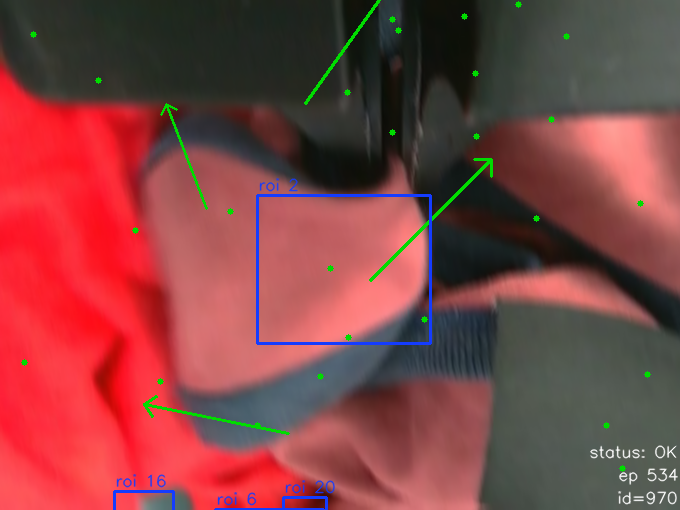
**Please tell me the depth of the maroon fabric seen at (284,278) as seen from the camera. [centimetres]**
10.4

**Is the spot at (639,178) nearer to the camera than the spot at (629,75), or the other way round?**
spot at (629,75)

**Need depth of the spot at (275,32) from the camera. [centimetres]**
3.2

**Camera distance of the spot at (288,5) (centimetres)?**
3.2

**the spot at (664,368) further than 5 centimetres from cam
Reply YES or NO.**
YES

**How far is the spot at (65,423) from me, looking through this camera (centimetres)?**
15.4

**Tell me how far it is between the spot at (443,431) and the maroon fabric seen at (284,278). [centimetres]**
5.4

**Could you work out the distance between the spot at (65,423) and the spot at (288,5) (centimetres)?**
15.3

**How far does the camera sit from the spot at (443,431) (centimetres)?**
12.7

